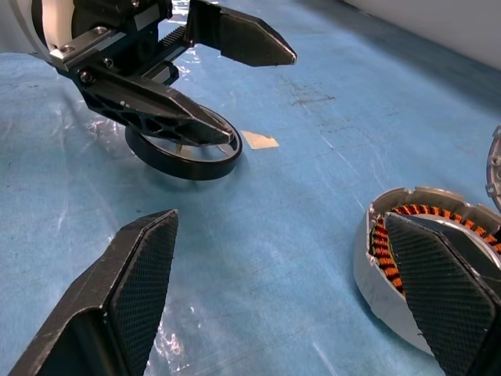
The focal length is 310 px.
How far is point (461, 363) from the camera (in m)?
0.067
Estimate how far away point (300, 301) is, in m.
0.164
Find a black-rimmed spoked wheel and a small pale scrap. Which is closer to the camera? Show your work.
Black-rimmed spoked wheel: pixel (211, 162), depth ≈ 20.9 cm
Small pale scrap: pixel (258, 141), depth ≈ 26.7 cm
Compare the depths: 20.9 < 26.7
Closer: black-rimmed spoked wheel
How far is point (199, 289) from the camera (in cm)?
16.6
